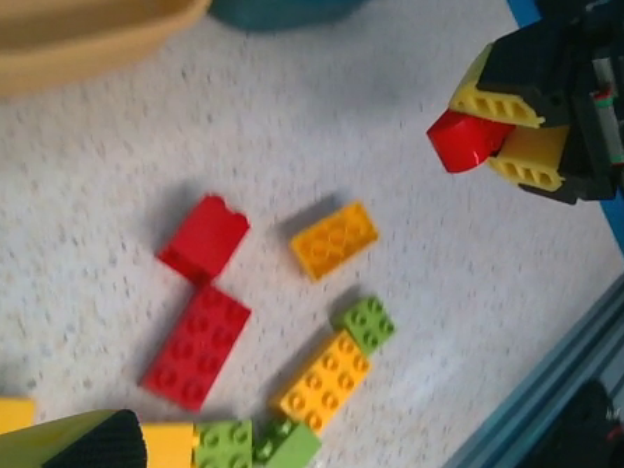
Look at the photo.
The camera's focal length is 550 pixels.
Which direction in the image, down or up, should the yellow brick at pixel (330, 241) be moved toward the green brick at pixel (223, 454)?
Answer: down
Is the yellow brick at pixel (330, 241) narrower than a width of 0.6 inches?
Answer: no
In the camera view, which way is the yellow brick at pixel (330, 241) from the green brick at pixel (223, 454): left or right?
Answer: right
